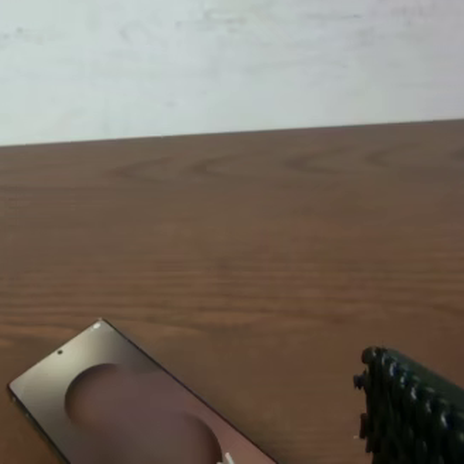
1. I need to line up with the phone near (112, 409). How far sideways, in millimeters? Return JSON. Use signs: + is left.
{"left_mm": 29}
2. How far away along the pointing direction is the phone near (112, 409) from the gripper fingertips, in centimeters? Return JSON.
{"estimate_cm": 11}
